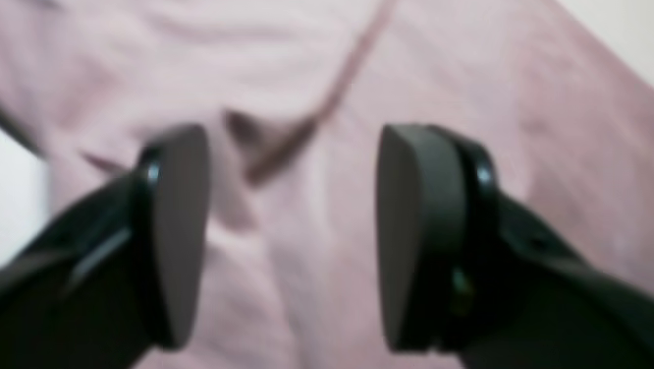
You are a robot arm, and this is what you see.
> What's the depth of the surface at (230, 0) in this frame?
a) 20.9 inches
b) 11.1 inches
b
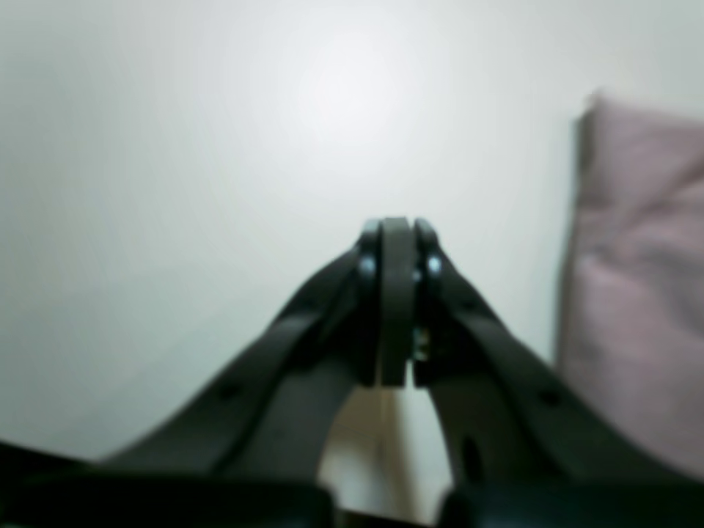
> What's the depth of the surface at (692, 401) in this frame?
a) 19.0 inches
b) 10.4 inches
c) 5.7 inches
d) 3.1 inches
c
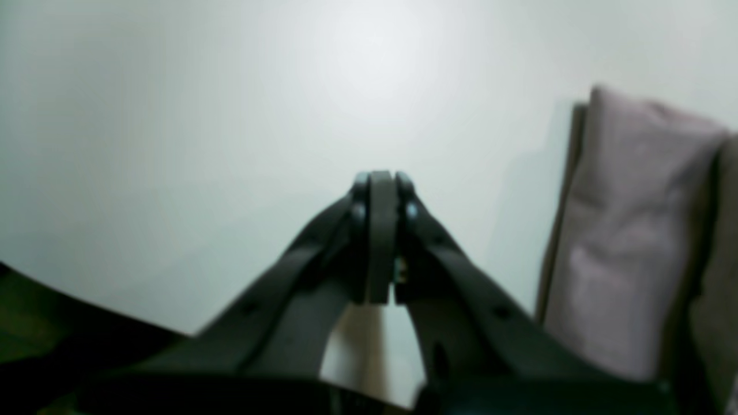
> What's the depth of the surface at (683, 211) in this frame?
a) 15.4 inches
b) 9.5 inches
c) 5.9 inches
c
